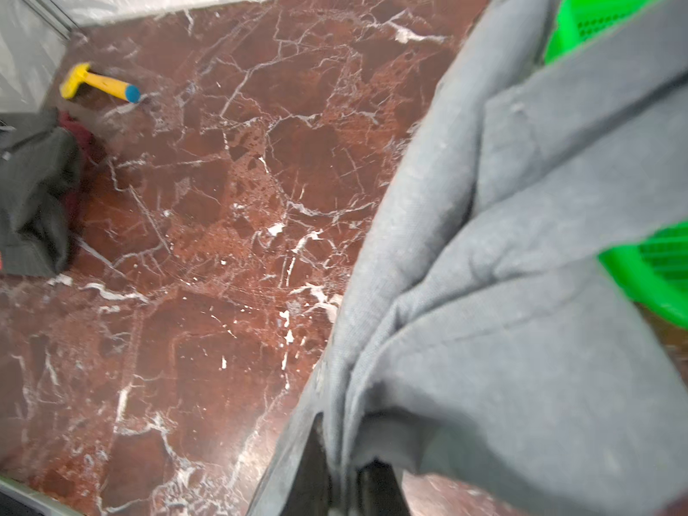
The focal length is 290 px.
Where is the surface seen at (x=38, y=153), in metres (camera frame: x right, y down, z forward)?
(-0.426, -0.137, 0.399)

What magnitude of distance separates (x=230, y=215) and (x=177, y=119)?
0.198m

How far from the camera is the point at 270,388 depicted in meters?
0.310

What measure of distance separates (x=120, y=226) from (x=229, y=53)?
0.300 m

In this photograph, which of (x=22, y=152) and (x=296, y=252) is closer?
(x=296, y=252)

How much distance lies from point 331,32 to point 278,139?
172 mm

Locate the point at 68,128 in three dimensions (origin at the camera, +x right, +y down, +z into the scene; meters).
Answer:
(-0.442, -0.194, 0.461)

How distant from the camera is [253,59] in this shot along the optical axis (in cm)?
44.5

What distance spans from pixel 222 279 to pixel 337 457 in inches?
12.63

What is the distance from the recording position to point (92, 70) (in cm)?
53.8

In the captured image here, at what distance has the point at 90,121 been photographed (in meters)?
0.501

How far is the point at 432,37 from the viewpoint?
37.8 cm

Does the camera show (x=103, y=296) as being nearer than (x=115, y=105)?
Yes

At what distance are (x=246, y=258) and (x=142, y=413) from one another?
0.209 meters

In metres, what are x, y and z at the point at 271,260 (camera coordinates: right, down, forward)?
(-0.087, 0.003, 0.349)

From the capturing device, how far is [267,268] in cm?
34.8

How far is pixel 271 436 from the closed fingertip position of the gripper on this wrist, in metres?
0.248

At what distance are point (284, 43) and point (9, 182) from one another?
42.2cm

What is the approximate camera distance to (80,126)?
1.555 feet

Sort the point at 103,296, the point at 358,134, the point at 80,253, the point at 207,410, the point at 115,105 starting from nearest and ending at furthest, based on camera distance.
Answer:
the point at 207,410
the point at 358,134
the point at 103,296
the point at 80,253
the point at 115,105

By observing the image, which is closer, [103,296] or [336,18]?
[103,296]

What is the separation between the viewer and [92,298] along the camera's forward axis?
39.9 centimetres

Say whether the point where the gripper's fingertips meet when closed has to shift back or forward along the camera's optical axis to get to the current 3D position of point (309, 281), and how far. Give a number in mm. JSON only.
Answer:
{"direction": "forward", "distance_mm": 237}

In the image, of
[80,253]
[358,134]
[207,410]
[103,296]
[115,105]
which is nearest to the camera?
[207,410]

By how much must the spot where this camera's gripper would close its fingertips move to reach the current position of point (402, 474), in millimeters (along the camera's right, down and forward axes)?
(55, 131, 166)

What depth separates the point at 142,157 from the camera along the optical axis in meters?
0.447

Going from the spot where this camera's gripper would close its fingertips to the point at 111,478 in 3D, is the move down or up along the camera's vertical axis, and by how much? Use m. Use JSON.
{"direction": "down", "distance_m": 0.186}
